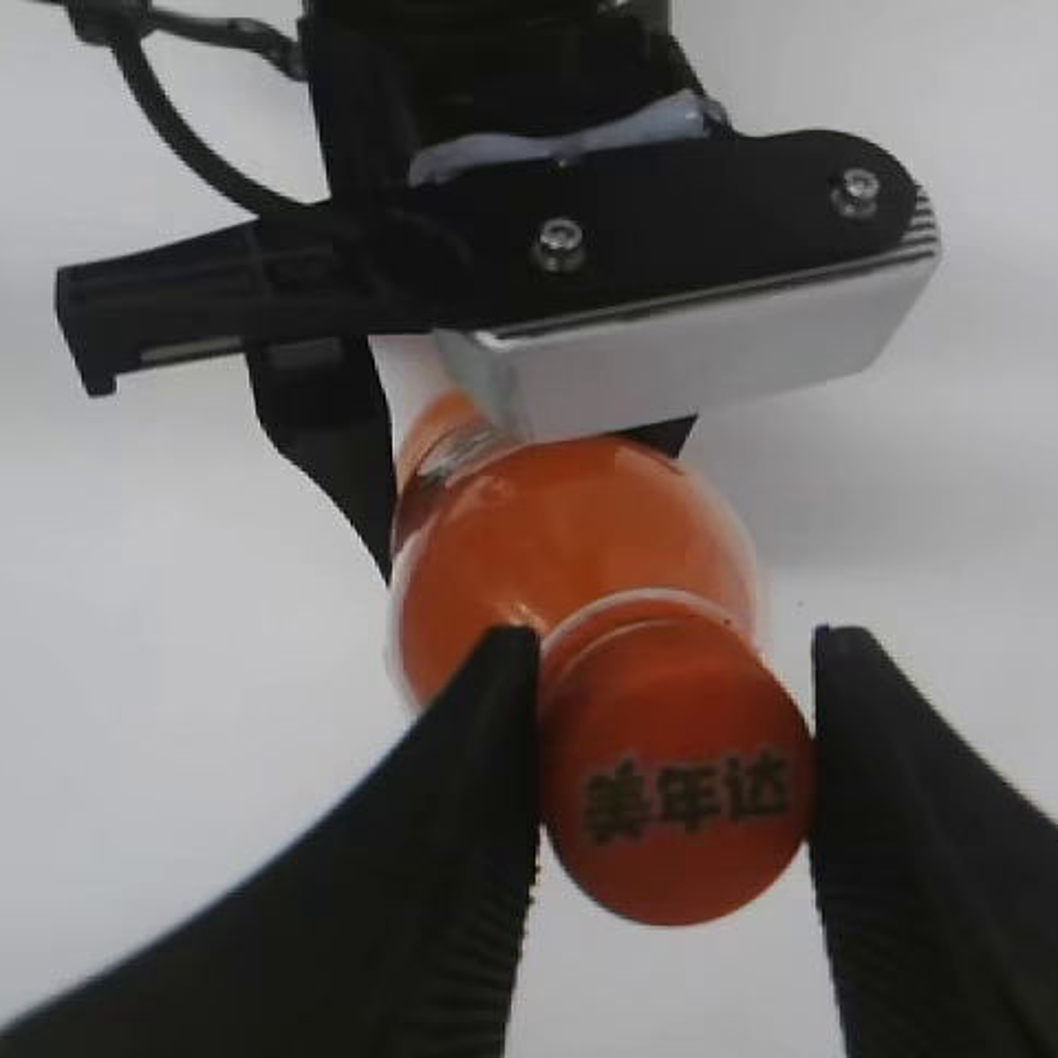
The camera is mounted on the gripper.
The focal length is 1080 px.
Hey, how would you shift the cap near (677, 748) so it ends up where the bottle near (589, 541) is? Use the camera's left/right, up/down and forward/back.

left: 0.014 metres, up: 0.018 metres, forward: 0.054 metres

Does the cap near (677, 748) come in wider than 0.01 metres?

yes

